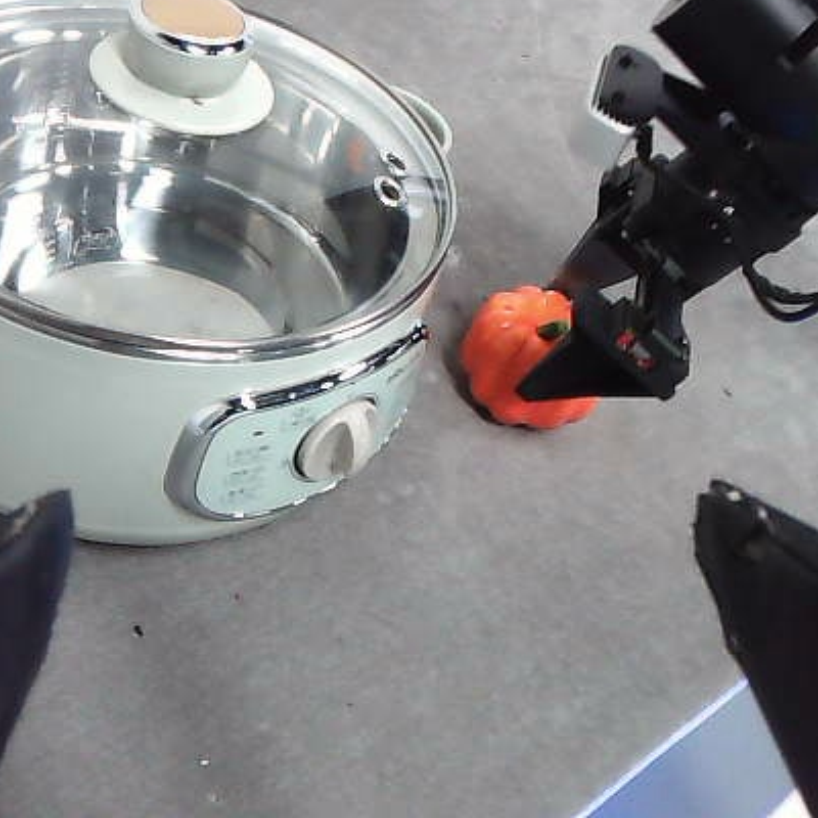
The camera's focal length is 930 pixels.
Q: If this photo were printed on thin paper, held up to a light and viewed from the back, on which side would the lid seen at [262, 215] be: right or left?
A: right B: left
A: A
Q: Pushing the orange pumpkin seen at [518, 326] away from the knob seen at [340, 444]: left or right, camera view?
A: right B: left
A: A
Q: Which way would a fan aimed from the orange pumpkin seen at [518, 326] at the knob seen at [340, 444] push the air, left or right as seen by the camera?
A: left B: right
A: A
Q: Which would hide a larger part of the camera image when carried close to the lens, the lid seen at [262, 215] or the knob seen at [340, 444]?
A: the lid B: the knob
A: A
